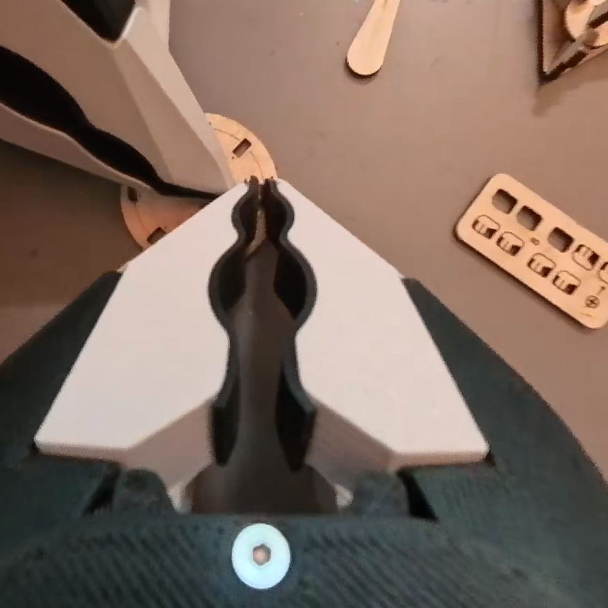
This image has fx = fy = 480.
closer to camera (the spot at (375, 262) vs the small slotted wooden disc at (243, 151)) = spot at (375, 262)
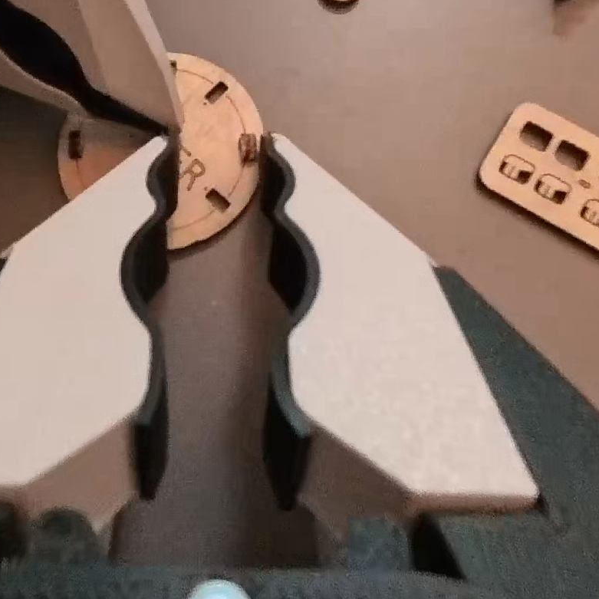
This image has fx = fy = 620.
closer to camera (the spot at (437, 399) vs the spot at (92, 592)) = spot at (92, 592)
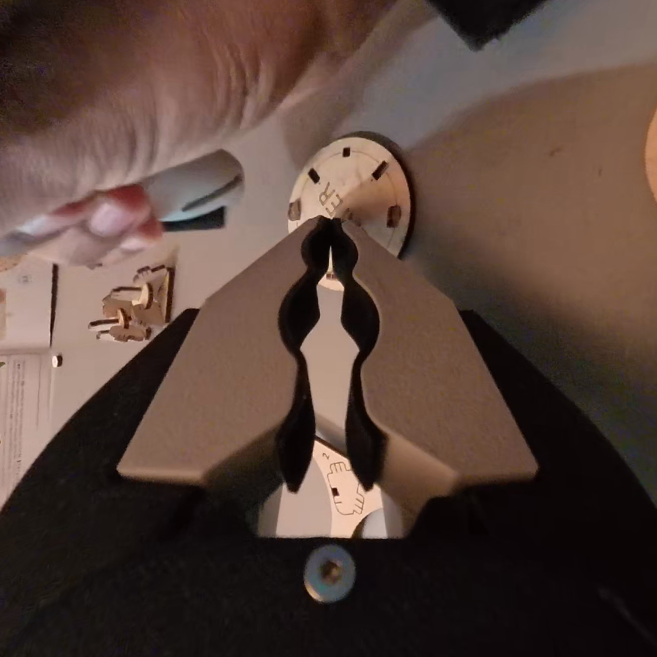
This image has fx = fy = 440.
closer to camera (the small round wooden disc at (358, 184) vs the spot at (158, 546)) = spot at (158, 546)
